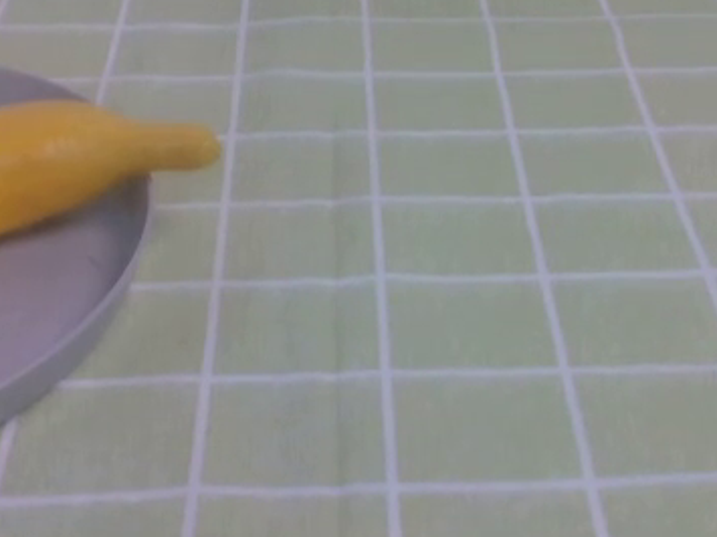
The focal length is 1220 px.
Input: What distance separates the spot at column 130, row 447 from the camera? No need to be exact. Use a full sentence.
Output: The spot at column 130, row 447 has a depth from the camera of 32 centimetres.
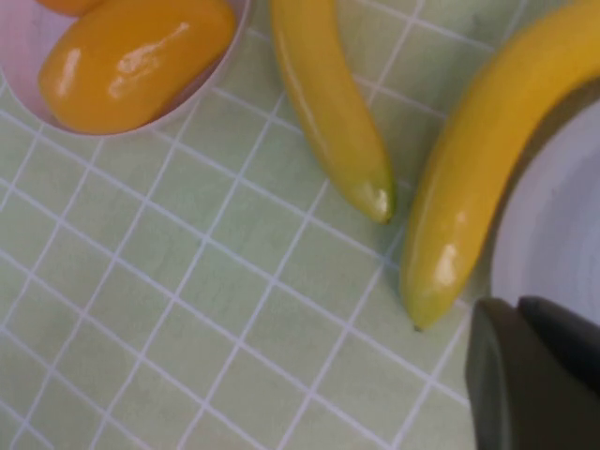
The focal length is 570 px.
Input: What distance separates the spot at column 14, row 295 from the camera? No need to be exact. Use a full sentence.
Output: The spot at column 14, row 295 has a depth from the camera of 38 centimetres.
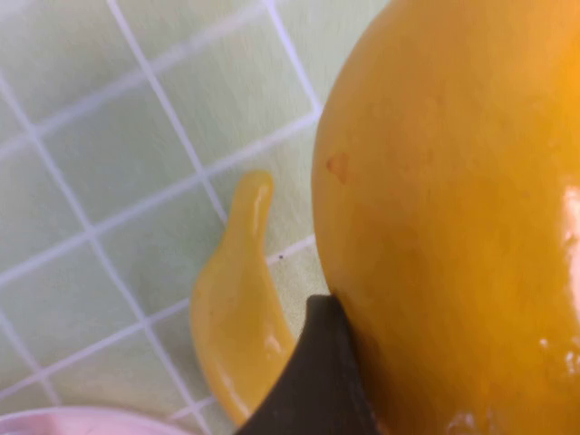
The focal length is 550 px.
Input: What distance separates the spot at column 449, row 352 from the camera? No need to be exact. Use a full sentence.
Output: The spot at column 449, row 352 has a depth from the camera of 8 centimetres.
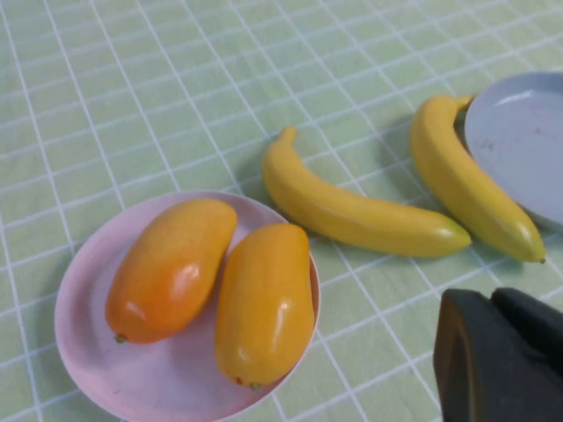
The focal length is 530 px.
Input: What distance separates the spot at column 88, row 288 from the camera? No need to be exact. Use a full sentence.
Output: The spot at column 88, row 288 has a depth from the camera of 40 centimetres.
